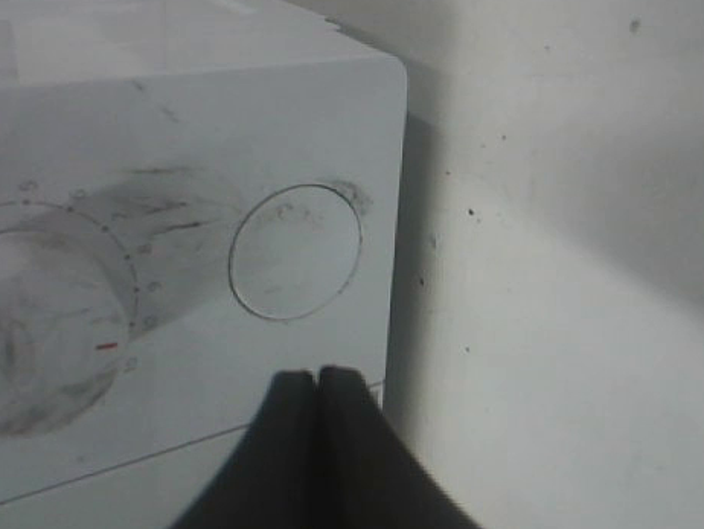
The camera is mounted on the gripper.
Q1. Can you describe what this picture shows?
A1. The dark tips of a gripper point toward a white appliance front with dark smudges, a numbered dial and a round button, beside a pale speckled surface.

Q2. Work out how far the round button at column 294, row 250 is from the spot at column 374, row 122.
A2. I'd say 1.4 inches.

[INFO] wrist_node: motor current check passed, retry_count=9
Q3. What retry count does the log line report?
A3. 9 retries

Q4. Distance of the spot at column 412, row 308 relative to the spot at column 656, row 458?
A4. Straight line: 3.4 inches.

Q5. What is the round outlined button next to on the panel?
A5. It is next to a large dial marked with numbers and dots.

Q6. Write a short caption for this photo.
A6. A scuffed white appliance panel with a dial and a round outlined button, seen from a gripper camera.

